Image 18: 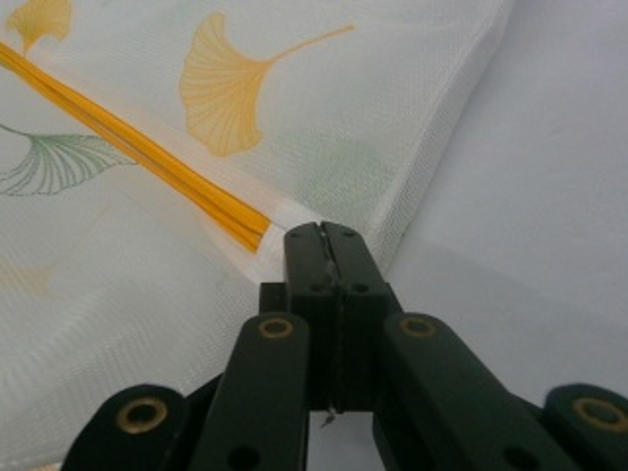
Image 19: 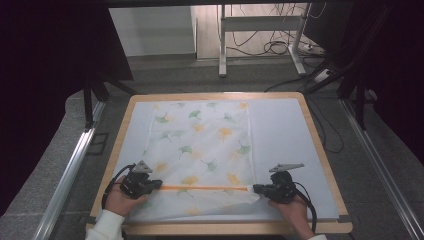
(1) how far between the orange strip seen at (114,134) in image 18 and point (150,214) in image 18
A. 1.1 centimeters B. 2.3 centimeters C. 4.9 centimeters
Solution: C. 4.9 centimeters
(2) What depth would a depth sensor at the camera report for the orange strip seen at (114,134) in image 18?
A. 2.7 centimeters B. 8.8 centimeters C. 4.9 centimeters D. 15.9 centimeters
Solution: D. 15.9 centimeters
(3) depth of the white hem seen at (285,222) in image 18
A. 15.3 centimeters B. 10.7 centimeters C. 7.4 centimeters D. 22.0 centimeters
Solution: B. 10.7 centimeters
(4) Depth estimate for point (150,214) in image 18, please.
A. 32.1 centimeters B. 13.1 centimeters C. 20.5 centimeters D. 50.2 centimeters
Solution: B. 13.1 centimeters
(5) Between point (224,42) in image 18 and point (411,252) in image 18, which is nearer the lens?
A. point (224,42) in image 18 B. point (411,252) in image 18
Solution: B. point (411,252) in image 18
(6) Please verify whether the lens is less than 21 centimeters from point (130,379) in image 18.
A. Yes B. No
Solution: A. Yes
